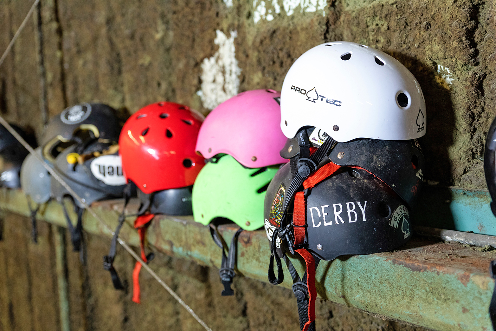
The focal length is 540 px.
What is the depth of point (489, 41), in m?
0.99
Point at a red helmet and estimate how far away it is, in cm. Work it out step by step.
Pixel: (160, 147)
Edge pixels: (150, 193), (171, 102)
Apparent size = sqrt((171 - 150)**2 + (193 - 102)**2) = 93 px
Physical size ~ 23.6 cm
Distance = focal length * physical size / apparent size = 540 * 23.6 / 93 = 137.0 cm
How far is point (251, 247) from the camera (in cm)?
113.4
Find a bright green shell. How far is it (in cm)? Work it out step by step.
Pixel: (231, 193)
Edge pixels: (192, 194), (265, 193)
Apparent size = sqrt((265 - 192)**2 + (194 - 193)**2) = 73 px
Physical size ~ 15.8 cm
Distance = focal length * physical size / apparent size = 540 * 15.8 / 73 = 116.9 cm
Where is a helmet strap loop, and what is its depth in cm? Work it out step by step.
Pixel: (114, 242)
Edge pixels: (114, 287), (130, 182)
Apparent size = sqrt((130 - 114)**2 + (287 - 182)**2) = 106 px
Physical size ~ 28.5 cm
Distance = focal length * physical size / apparent size = 540 * 28.5 / 106 = 145.2 cm
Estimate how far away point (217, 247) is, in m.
1.21
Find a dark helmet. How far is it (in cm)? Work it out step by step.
Pixel: (343, 214)
Edge pixels: (265, 204), (409, 222)
Apparent size = sqrt((409 - 265)**2 + (222 - 204)**2) = 145 px
Physical size ~ 25.8 cm
Distance = focal length * physical size / apparent size = 540 * 25.8 / 145 = 96.1 cm
